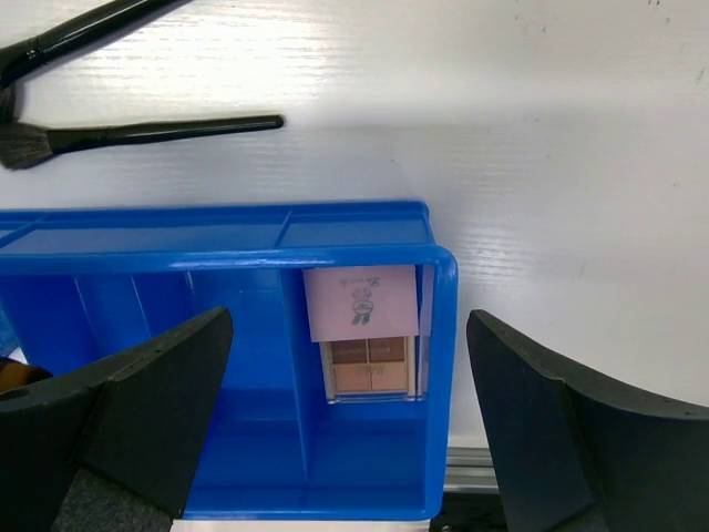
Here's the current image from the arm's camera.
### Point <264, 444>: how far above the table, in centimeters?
3.0 centimetres

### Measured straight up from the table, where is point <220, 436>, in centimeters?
2.3 centimetres

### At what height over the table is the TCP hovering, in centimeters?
14.2 centimetres

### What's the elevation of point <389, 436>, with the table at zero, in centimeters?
2.5 centimetres

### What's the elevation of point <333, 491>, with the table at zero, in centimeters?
7.1 centimetres

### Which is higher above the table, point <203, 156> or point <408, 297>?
Point <408, 297>

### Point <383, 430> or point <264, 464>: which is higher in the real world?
Point <264, 464>

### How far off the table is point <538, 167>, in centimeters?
0.0 centimetres

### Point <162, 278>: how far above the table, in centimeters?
3.3 centimetres

